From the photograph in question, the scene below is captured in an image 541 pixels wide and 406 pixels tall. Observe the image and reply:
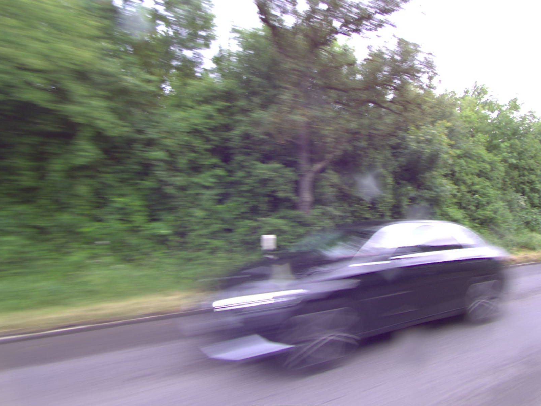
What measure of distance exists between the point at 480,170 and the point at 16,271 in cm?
1950

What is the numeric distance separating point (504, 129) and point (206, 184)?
18708mm

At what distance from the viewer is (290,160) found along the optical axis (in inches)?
401

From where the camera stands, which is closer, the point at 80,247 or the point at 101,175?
the point at 80,247

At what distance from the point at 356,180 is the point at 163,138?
7910 millimetres

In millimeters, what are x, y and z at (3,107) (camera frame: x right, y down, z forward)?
(-5738, -1966, 7502)

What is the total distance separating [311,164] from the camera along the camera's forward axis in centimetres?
1012

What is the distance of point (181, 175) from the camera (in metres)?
9.08

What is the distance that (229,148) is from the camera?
10.7 metres

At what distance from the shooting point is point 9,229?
731cm

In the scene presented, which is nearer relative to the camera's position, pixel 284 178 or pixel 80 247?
pixel 80 247

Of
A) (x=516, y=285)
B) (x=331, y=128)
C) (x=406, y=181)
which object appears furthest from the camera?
(x=406, y=181)

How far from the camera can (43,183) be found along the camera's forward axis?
8.04 m

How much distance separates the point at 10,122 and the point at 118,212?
3.21 metres

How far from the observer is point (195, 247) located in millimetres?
8938

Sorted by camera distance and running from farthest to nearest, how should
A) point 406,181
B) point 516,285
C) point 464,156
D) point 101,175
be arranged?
1. point 464,156
2. point 406,181
3. point 101,175
4. point 516,285

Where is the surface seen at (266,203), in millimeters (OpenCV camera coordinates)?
(-97, 4, 10144)

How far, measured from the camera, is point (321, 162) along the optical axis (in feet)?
32.9

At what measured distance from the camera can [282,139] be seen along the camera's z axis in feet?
30.2

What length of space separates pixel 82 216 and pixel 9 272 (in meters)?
1.83

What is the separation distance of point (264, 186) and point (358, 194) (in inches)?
192

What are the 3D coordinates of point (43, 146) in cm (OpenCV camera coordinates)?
(-510, -122, 780)

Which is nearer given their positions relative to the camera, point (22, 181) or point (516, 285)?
point (516, 285)
